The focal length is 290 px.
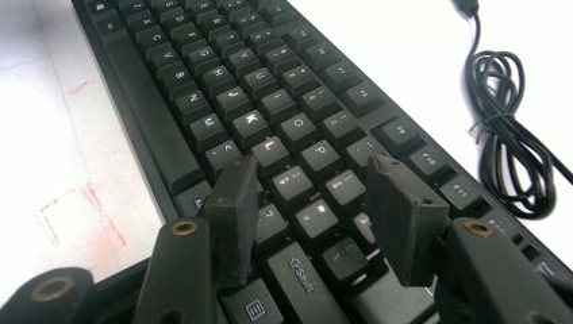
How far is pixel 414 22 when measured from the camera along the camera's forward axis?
224 millimetres

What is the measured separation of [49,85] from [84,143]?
0.056 meters

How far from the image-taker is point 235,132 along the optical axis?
0.472 feet

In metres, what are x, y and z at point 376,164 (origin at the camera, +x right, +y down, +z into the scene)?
(0.028, 0.001, 0.092)

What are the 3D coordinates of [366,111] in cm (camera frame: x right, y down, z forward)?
(4.2, -2.6, 15.2)

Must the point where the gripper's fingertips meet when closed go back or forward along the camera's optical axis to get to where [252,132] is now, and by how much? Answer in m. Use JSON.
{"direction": "forward", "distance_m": 0.029}

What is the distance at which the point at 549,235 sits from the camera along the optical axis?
0.466ft

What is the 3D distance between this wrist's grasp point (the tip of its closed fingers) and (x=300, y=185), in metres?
0.016

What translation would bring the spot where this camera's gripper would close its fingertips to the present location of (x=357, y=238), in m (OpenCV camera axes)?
(0.020, 0.025, 0.006)

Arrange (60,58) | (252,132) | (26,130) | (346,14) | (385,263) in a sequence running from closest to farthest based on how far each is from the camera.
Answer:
1. (385,263)
2. (252,132)
3. (26,130)
4. (60,58)
5. (346,14)

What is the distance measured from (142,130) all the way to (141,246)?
5.6cm

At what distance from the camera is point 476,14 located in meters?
0.223

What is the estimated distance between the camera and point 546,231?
0.143 meters

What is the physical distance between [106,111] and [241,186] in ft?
0.450

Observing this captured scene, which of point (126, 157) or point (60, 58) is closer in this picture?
point (126, 157)

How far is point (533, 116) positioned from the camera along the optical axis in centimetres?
18.1

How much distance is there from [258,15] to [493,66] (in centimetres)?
16.0

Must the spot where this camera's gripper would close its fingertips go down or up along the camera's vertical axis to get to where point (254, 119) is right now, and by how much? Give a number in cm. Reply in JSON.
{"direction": "up", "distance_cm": 2.7}

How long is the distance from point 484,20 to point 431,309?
0.755 feet

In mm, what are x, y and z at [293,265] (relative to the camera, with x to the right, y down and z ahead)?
(3, 40, 112)

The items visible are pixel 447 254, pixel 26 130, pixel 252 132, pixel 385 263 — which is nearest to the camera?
pixel 447 254

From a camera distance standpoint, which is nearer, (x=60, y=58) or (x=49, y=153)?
(x=49, y=153)

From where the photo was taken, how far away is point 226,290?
0.356 ft

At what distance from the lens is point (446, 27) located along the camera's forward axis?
222mm

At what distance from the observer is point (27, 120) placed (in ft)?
0.547

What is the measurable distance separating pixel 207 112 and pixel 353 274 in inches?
4.06

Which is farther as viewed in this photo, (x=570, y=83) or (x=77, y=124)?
(x=570, y=83)
